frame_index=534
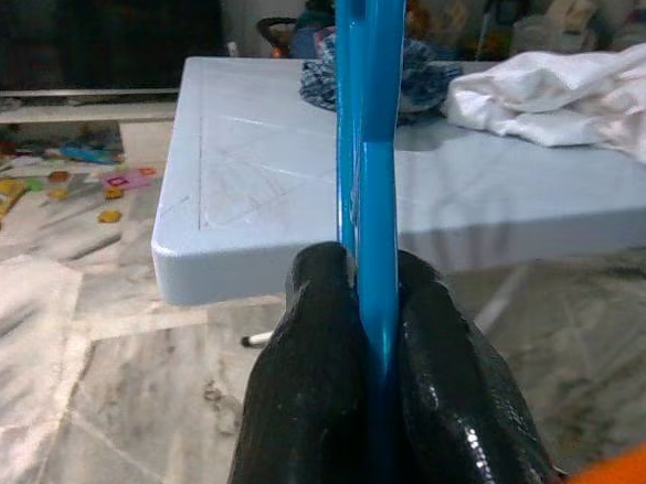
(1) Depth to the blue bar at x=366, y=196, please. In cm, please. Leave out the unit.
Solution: 8.1
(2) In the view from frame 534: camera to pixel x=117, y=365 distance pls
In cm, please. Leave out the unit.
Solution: 113.1
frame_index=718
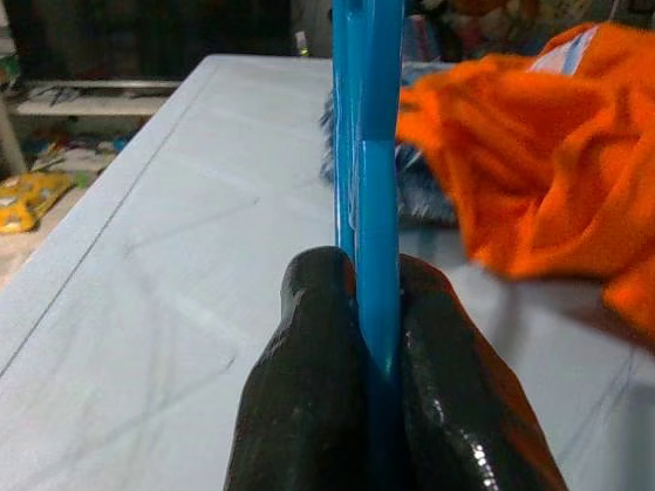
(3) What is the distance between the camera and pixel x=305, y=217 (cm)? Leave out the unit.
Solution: 30.6
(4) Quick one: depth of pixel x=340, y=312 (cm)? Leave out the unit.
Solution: 7.2
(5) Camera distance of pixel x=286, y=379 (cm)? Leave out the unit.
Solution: 6.2
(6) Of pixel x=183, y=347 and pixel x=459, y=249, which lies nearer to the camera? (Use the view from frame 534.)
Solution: pixel x=459, y=249
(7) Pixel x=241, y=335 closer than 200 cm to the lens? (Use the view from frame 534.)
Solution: yes
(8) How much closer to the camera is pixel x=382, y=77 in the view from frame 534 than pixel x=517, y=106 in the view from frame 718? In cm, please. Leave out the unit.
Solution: 18.4
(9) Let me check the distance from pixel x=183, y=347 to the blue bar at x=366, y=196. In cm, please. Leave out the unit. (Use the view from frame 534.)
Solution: 120.5
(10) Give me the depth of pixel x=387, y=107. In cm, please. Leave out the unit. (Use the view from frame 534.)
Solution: 8.0
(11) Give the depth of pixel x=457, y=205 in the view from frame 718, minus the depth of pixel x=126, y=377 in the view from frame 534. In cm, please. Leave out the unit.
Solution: -85.3
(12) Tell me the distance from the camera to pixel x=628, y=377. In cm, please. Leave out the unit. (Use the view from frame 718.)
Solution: 19.4
